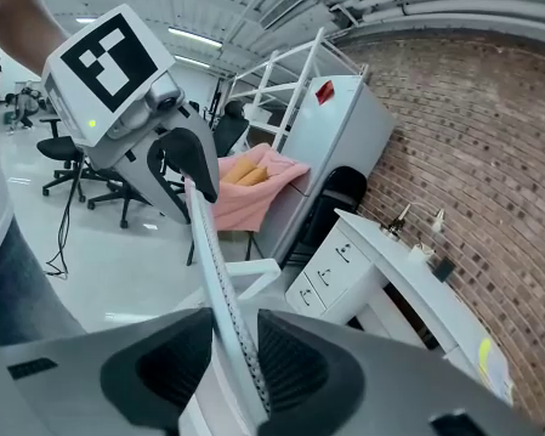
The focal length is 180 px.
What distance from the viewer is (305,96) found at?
4.439ft

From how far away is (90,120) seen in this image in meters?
0.079

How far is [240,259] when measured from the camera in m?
1.452

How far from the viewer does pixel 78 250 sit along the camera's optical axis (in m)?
0.744

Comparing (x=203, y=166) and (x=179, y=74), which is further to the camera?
(x=179, y=74)

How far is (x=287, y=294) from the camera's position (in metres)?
1.294

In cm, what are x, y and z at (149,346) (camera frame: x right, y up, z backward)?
(-4.1, -4.6, -4.7)

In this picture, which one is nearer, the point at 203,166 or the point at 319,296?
the point at 203,166

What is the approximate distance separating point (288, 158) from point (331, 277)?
0.886 m

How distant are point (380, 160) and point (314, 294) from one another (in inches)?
45.82

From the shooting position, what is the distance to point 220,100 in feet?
13.019

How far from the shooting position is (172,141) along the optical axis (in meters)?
0.179

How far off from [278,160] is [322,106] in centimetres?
50.2

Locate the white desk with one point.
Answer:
[419, 278]

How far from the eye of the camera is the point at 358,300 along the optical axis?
3.611 ft

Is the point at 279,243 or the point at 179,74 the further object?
the point at 179,74

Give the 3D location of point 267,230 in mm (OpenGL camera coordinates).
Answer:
(-39, -102, -1549)

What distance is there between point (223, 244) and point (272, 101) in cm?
205.9
